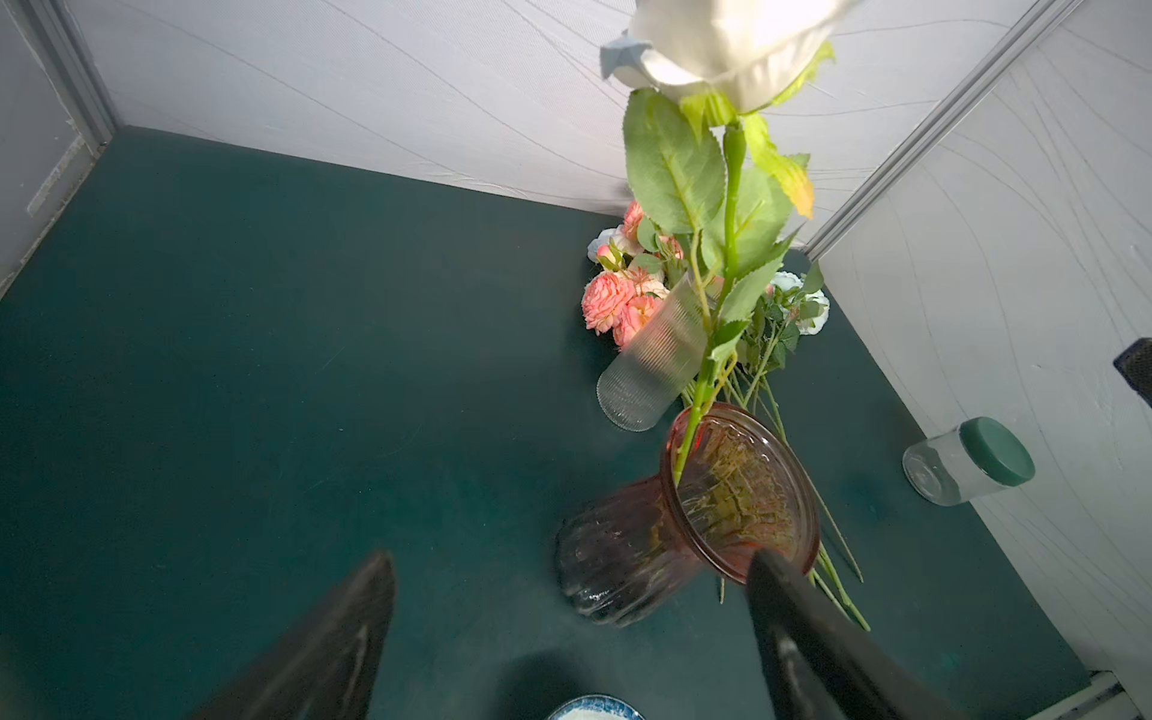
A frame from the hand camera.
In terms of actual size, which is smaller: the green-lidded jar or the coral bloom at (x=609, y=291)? The coral bloom.
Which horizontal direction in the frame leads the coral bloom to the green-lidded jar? Right.
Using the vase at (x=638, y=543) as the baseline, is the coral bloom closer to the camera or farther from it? Farther.
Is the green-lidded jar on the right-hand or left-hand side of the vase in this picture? Right.
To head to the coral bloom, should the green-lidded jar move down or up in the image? Up.
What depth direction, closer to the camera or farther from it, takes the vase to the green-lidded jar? Farther.
